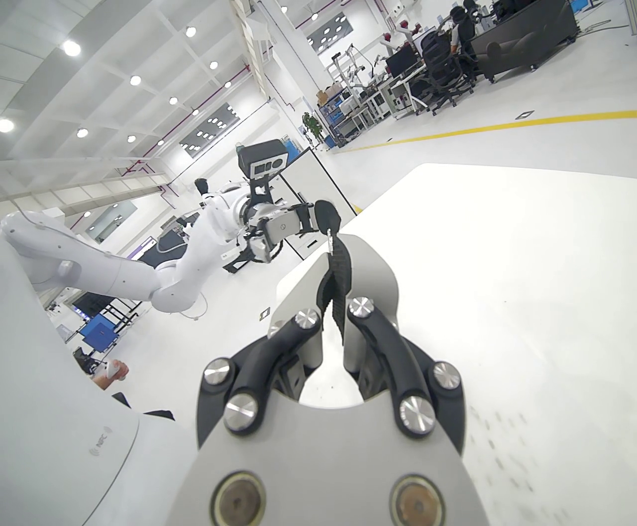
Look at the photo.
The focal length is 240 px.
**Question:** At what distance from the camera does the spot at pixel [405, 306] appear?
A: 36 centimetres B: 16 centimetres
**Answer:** A

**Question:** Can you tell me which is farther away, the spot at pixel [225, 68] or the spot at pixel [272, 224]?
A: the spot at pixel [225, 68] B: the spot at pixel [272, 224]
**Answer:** A

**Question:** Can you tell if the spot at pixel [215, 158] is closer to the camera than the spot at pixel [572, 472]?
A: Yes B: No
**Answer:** B

